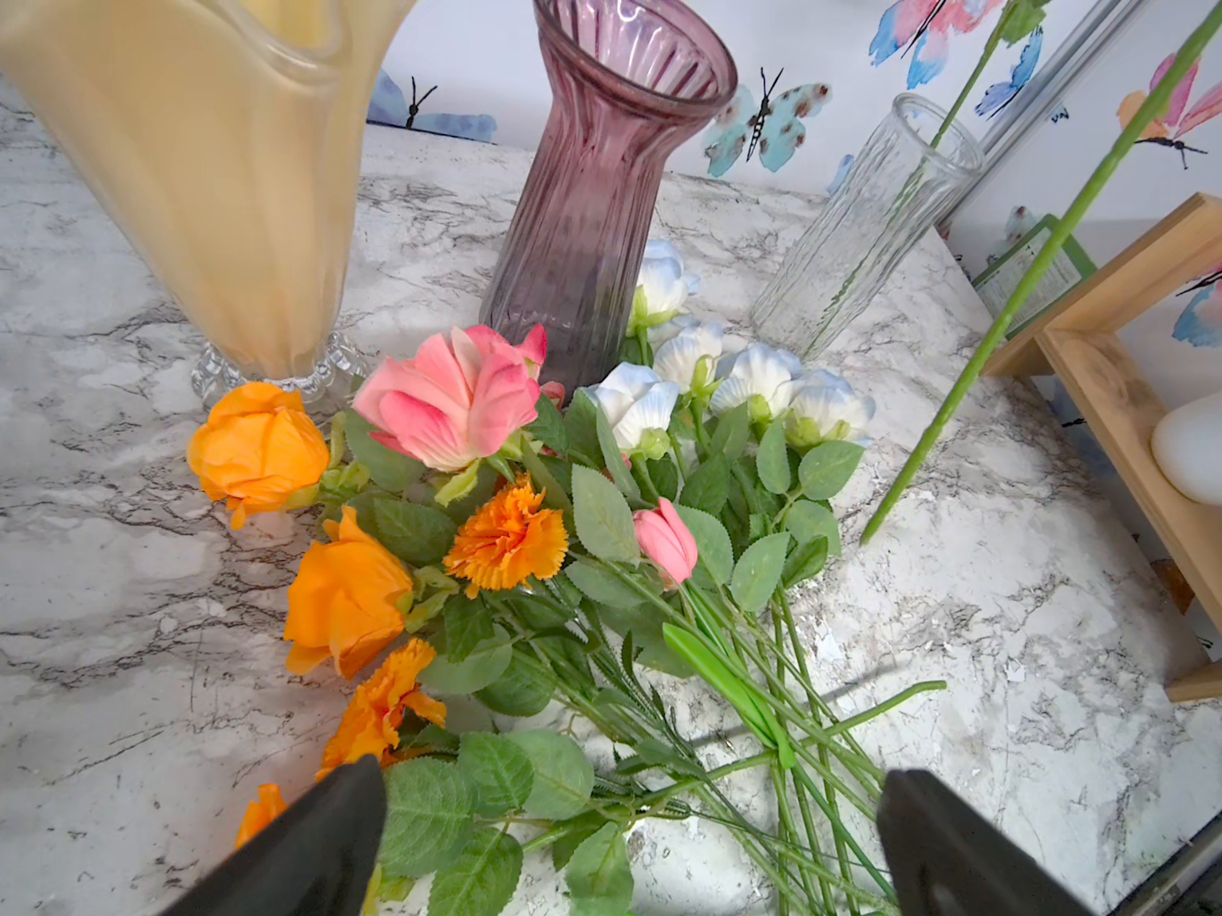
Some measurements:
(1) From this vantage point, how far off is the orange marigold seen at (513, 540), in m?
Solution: 0.251 meters
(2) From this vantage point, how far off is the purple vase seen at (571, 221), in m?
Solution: 0.287 meters
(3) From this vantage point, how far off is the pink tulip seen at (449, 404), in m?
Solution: 0.239 meters
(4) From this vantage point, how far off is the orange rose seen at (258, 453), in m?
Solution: 0.268 meters
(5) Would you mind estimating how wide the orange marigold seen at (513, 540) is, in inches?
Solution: 1.9 inches
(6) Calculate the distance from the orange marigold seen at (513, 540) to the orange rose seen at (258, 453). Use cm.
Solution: 13.8 centimeters
